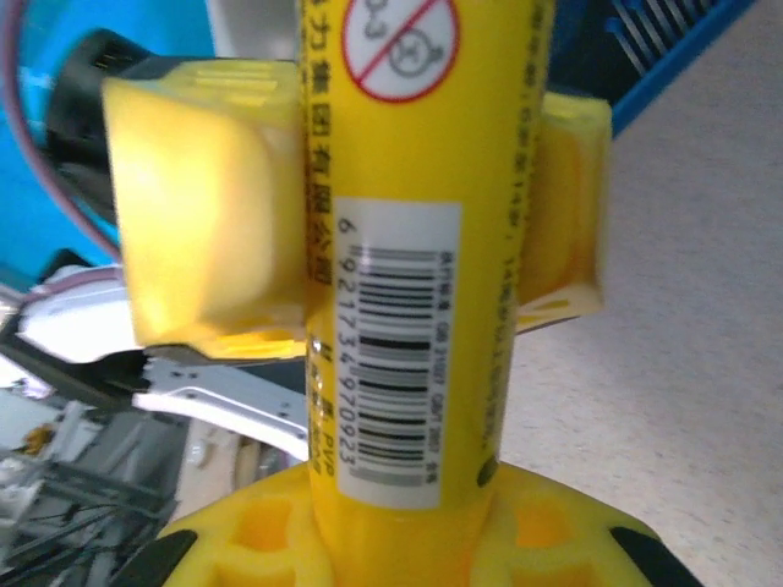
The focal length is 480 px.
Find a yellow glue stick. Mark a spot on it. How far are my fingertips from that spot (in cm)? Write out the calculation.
Where the fingertips would meet: pixel (400, 476), depth ≈ 9.3 cm
Yellow glue stick: pixel (422, 88), depth ≈ 3.9 cm
Ahead = object depth − fingertip depth = 3.9 − 9.3 = -5.4 cm
Right of the fingertips ≈ 0.1 cm
Down from the fingertips ≈ -5.2 cm
Total distance = √(ahead² + right² + down²) = √((-5.4)² + 0.1² + (-5.2)²) = 7.5 cm
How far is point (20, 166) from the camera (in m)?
0.60
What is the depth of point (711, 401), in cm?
39.3
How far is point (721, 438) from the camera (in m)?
0.38
